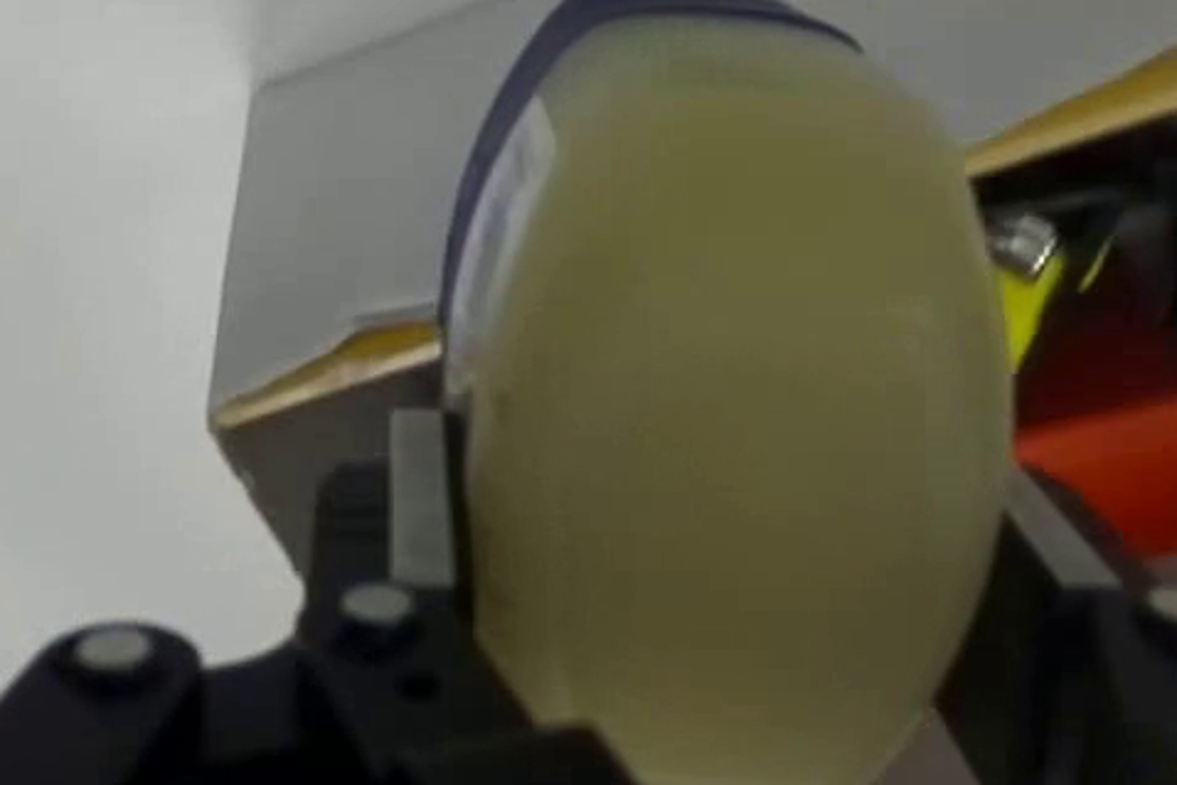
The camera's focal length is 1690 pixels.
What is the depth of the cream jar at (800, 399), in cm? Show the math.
Physical span: about 4.6 cm
Edges: (463, 446), (1011, 370)
Apparent span = sqrt((1011 - 463)^2 + (446 - 370)^2) = 553 px
Depth = focal length * physical span / apparent span = 1690 * 4.6 / 553 = 14.1 cm
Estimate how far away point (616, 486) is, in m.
0.142
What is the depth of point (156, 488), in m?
0.434
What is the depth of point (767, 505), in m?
0.141
